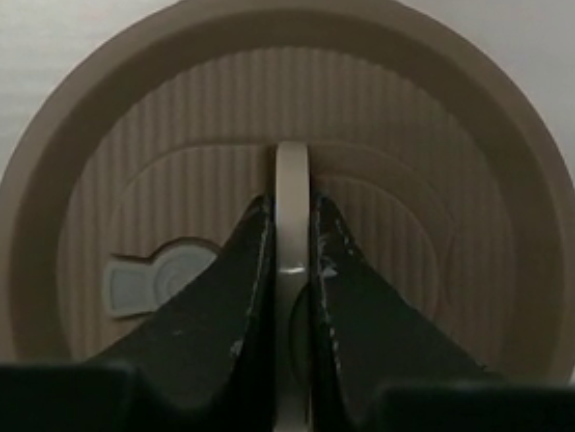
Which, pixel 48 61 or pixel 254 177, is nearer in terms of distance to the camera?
pixel 254 177

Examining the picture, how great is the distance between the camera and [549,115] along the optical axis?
0.216 meters

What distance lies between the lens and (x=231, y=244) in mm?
125

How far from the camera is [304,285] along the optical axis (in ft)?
0.370

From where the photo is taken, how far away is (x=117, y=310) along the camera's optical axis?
0.157 m

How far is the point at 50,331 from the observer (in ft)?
0.518

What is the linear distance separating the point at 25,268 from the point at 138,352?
0.074m

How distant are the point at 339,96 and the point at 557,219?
0.046 m

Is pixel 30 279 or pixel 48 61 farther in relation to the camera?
pixel 48 61

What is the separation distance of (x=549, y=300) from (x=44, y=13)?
140mm

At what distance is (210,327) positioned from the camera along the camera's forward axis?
0.307 ft

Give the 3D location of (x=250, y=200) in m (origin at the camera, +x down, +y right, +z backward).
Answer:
(-0.003, -0.007, -0.153)

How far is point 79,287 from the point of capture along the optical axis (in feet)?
0.519

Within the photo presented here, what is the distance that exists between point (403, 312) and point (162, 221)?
0.068 meters

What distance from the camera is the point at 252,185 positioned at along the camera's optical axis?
0.153m

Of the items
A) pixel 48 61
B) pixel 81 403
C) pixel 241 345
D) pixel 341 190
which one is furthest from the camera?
pixel 48 61

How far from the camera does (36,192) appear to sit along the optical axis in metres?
0.151

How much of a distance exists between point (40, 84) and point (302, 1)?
0.092 meters

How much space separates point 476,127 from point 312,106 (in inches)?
1.22

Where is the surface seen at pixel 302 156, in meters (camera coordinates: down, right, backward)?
(-0.011, 0.003, -0.148)

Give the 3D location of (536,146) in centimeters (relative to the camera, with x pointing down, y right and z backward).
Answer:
(-1.3, 4.6, -14.8)

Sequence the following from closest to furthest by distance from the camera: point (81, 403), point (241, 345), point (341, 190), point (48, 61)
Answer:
point (81, 403) → point (241, 345) → point (341, 190) → point (48, 61)

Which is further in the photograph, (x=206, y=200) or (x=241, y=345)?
(x=206, y=200)
